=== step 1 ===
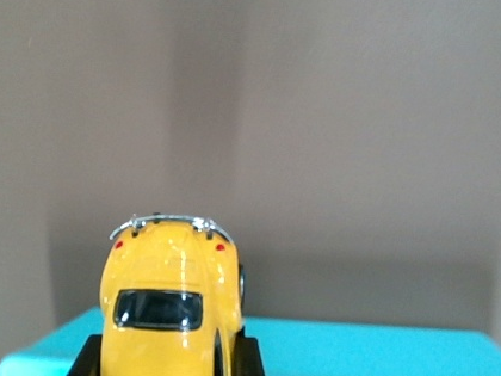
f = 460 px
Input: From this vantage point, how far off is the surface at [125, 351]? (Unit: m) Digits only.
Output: 0.128
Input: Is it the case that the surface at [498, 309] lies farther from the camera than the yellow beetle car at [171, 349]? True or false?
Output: true
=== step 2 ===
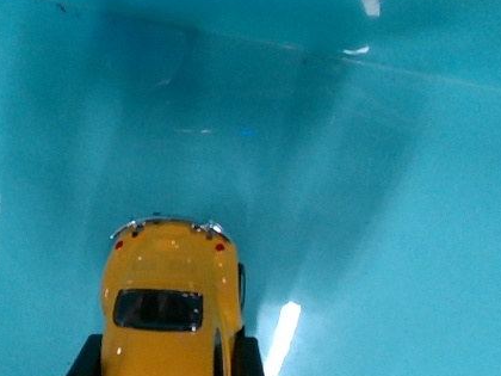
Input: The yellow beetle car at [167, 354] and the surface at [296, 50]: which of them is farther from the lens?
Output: surface at [296, 50]
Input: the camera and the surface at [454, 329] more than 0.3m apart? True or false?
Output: false
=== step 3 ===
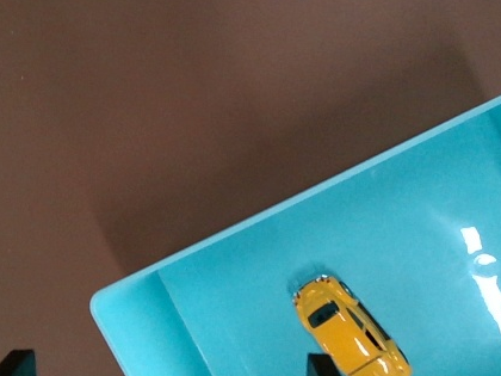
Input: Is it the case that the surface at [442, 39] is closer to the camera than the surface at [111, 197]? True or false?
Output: true
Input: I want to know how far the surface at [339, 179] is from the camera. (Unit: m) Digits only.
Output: 0.279
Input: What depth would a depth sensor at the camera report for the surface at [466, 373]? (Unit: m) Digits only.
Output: 0.380
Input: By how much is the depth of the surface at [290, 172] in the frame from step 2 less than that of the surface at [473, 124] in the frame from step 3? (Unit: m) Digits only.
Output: 0.190
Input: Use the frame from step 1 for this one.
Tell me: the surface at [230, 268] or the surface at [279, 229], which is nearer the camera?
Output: surface at [230, 268]
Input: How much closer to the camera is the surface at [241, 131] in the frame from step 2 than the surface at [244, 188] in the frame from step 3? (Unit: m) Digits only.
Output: 0.230
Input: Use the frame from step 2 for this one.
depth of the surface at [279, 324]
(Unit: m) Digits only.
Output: 0.174
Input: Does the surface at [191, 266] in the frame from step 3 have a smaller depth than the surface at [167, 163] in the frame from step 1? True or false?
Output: false
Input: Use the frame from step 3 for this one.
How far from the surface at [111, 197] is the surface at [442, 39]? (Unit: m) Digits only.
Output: 0.299
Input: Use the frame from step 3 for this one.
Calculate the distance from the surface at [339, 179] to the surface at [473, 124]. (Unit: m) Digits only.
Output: 0.140
